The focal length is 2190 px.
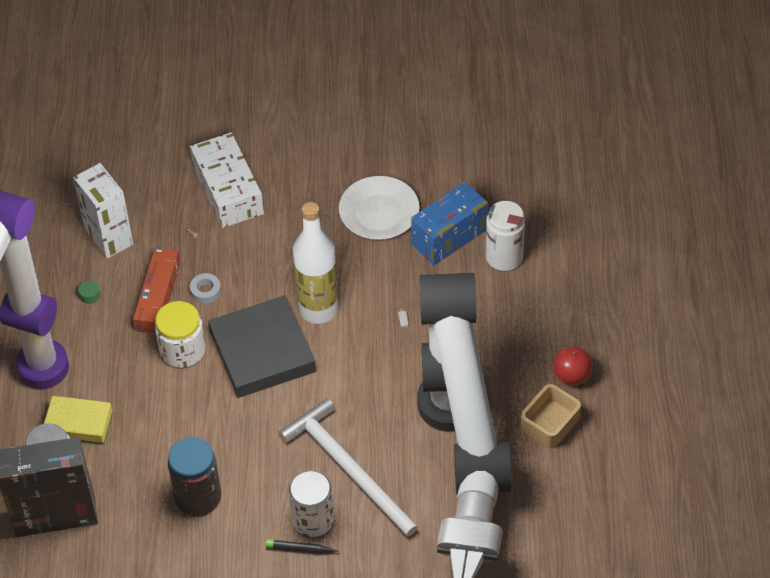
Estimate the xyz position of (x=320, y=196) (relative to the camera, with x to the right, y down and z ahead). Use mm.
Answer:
(-126, -180, 4277)

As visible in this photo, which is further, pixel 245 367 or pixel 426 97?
pixel 426 97

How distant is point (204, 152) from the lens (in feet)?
13.987

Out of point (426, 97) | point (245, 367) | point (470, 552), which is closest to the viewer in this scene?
point (470, 552)

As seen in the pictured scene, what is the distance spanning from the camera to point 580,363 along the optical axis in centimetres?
395.7

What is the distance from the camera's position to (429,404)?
3.947 metres

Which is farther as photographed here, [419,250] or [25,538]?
[419,250]

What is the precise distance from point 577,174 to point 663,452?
2.143ft

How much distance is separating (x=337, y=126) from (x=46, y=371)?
80.1 centimetres

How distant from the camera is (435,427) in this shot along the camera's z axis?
12.966 feet

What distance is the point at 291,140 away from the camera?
14.313 feet

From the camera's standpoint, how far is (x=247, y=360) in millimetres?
4010

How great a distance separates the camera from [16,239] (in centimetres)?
366.8

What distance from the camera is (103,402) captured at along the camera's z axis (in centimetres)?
396.9

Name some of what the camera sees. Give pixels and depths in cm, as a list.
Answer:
- box (449,223): 412.2 cm

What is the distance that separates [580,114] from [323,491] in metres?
1.061

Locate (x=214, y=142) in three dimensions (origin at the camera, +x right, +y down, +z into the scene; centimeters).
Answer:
(-33.3, -28.6, 427.7)

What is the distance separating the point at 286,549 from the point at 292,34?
1.217 meters
